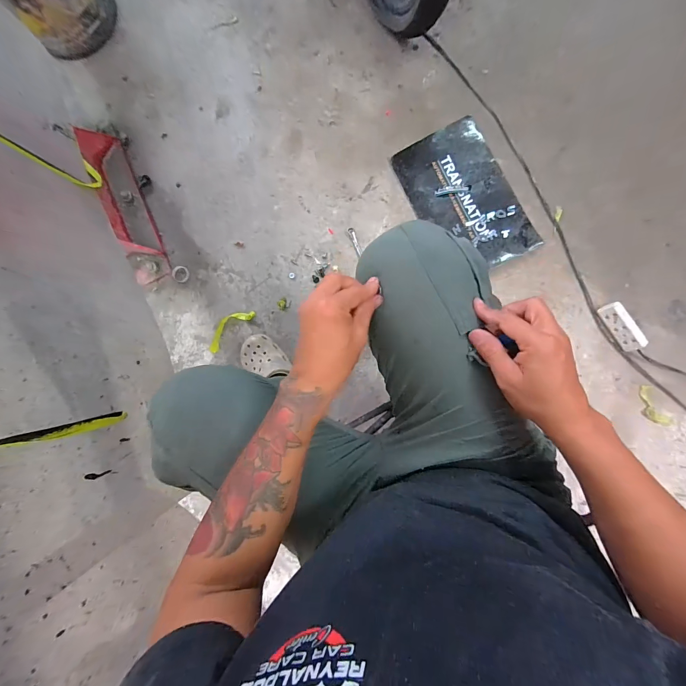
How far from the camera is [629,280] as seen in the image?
72.9 cm

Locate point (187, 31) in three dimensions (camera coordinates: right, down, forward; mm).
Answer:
(-448, -896, 900)

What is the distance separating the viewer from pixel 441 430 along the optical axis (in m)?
0.38

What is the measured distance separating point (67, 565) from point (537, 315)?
63.2 cm

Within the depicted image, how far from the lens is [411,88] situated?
812 mm

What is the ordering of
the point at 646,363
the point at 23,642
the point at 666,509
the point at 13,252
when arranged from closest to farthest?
the point at 666,509 → the point at 23,642 → the point at 13,252 → the point at 646,363

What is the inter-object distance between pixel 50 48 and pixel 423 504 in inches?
54.71

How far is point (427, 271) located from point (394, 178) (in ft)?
1.98

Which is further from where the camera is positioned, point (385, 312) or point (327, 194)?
point (327, 194)

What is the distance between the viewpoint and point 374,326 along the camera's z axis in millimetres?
375

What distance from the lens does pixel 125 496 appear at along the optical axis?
0.50 metres

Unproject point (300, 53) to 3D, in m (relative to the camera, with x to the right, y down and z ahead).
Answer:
(-0.116, -0.789, 0.851)

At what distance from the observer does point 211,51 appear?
2.952 feet

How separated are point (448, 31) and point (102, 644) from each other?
1.34 metres

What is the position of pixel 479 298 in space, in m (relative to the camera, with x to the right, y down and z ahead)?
(0.153, -0.049, 0.349)

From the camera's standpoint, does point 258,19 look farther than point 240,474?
Yes

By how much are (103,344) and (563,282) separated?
0.95 metres

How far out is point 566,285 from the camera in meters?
0.73

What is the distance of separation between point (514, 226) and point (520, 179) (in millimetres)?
118

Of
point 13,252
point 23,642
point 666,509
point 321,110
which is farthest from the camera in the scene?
point 321,110

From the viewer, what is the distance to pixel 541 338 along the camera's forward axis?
28.4 centimetres

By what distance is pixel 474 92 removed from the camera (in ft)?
2.57

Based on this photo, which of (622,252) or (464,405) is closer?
(464,405)
